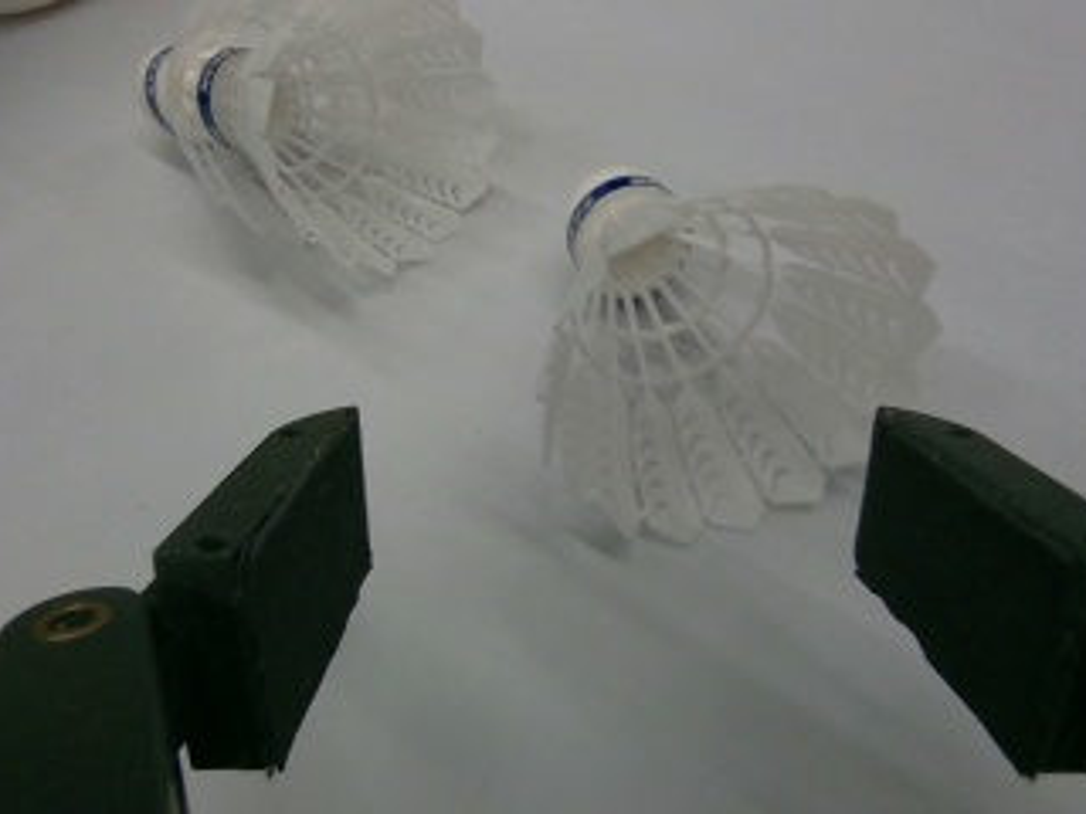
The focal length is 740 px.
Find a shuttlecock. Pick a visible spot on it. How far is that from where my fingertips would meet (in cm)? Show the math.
Where the fingertips would meet: at (606, 449), depth ~ 11.2 cm
Shuttlecock: at (748, 327), depth ~ 15.8 cm
Ahead = object depth - fingertip depth = 15.8 - 11.2 = 4.6 cm
Right of the fingertips ~ 3.4 cm
Down from the fingertips ~ -2.3 cm
Straight-line distance = sqrt(ahead**2 + right**2 + down**2) = sqrt(4.6**2 + 3.4**2 + (-2.3)**2) = 6.2 cm
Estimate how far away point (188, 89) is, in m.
0.183
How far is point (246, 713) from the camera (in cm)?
6.6
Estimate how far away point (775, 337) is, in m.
0.157
